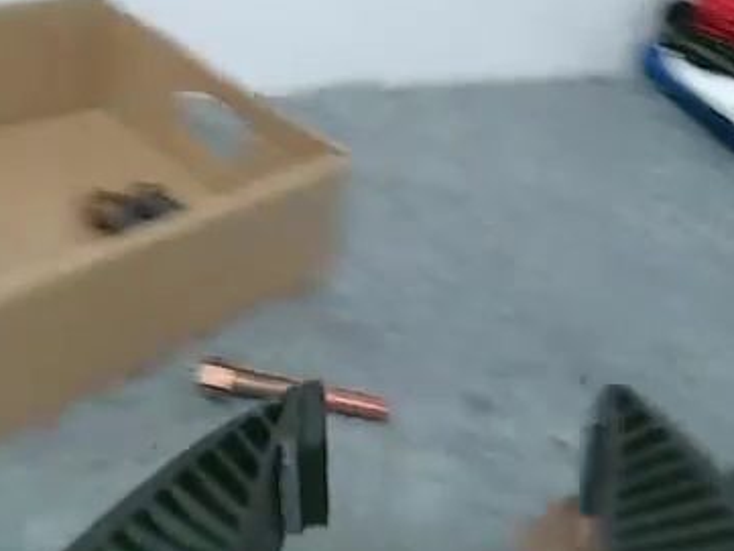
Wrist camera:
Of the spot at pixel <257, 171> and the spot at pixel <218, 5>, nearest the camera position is the spot at pixel <257, 171>.
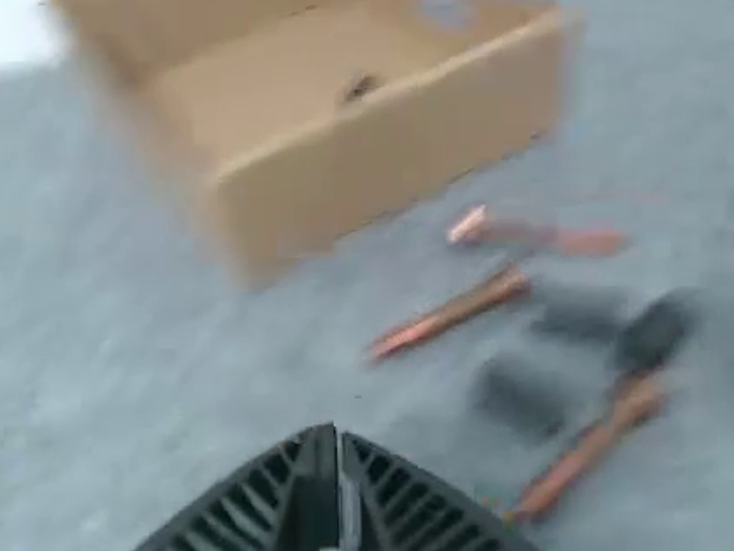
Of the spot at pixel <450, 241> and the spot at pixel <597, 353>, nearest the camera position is the spot at pixel <597, 353>.
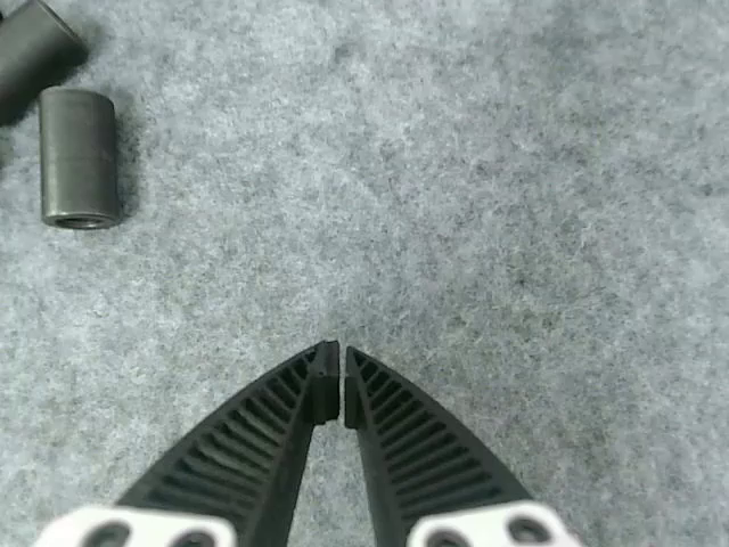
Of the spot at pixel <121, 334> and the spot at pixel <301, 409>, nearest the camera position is the spot at pixel <301, 409>.
